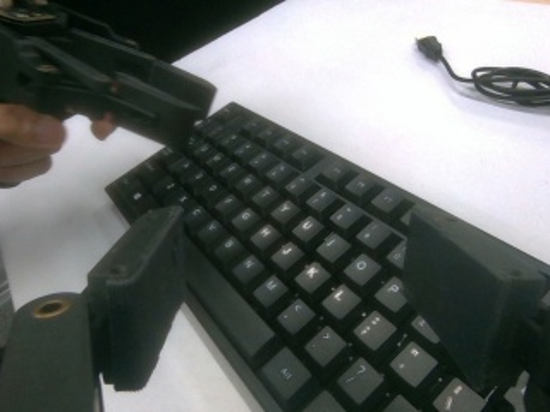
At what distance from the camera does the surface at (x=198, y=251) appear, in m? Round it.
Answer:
about 0.21 m
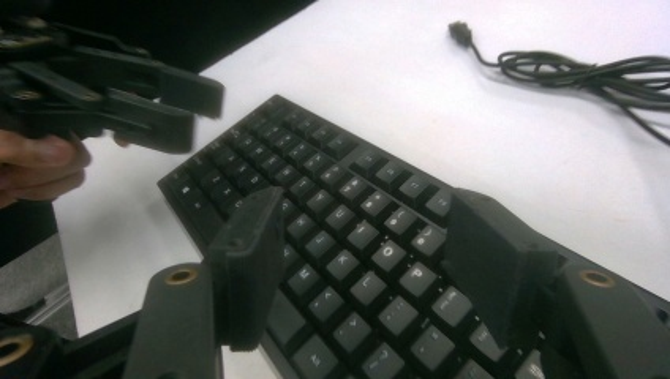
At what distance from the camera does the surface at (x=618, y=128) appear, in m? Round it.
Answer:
about 0.21 m
